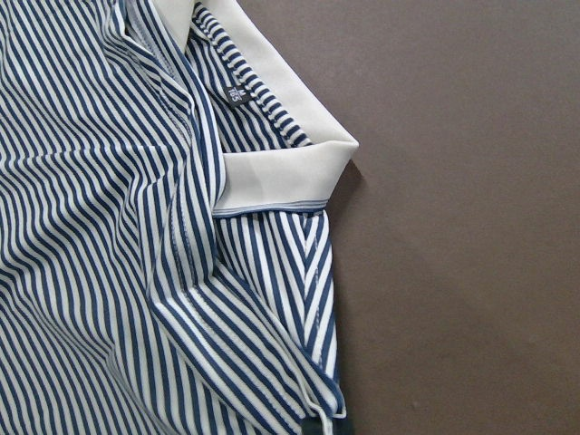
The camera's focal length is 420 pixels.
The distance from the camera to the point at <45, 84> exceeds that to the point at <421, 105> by 48mm.
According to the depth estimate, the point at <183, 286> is 218mm from the camera.
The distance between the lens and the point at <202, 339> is 208mm.
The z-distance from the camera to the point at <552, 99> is 229mm.
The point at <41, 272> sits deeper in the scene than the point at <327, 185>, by 36mm.
